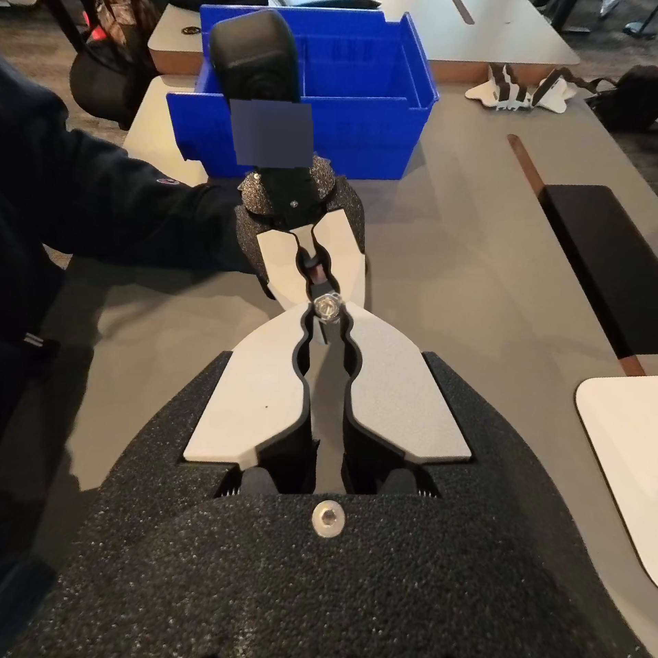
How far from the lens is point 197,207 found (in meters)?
0.272

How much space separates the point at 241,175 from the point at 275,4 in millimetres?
459

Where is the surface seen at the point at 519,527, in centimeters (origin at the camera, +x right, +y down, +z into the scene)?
(3.5, 3.6, 5.1)

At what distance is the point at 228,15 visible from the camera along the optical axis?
370mm

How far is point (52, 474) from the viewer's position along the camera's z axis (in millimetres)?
220

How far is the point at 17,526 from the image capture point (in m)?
0.204

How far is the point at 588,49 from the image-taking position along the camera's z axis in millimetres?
2108

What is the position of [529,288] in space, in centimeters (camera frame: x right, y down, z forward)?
(22.9, -4.6, 31.5)

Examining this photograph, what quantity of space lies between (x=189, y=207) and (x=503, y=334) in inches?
13.51

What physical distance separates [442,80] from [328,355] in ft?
1.868

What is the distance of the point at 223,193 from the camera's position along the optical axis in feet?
0.941

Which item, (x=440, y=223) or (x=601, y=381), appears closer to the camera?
(x=601, y=381)

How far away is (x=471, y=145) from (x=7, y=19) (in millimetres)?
3473

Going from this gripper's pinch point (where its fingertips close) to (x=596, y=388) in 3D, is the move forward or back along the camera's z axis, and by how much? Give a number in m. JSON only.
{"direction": "forward", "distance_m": 0.121}

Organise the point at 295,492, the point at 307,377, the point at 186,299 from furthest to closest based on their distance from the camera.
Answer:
the point at 186,299, the point at 307,377, the point at 295,492

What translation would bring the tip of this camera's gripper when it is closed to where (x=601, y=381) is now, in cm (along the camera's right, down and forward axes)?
(26.4, 6.1, 12.4)

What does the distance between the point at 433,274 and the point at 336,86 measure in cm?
35.9

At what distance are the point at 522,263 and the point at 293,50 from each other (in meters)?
0.320

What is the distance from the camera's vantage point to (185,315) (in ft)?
0.931

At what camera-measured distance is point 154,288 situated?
0.296 metres

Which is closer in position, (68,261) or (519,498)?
(519,498)

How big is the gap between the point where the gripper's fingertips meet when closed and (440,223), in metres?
0.283

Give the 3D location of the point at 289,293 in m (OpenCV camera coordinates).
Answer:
(-0.026, -0.023, 0.181)

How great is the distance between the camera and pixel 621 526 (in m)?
0.220

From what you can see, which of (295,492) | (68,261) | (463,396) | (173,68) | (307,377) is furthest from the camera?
(173,68)

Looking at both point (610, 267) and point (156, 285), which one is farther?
point (610, 267)

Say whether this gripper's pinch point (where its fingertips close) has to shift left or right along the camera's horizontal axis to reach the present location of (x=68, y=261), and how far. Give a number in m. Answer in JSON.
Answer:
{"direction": "left", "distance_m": 0.305}
